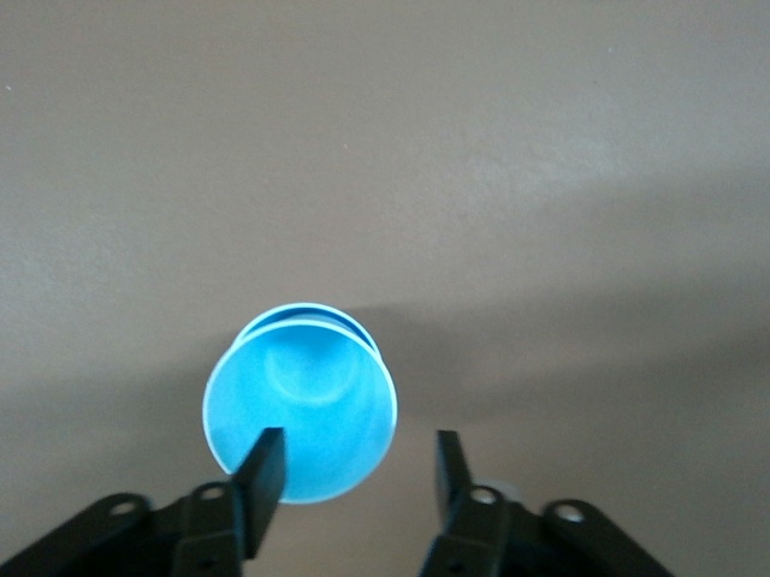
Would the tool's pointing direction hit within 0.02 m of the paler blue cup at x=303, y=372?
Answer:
No
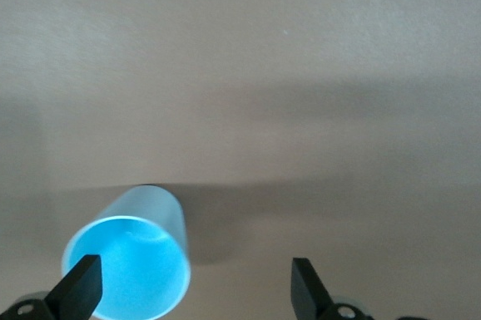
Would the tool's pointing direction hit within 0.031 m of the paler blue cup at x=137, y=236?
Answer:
No
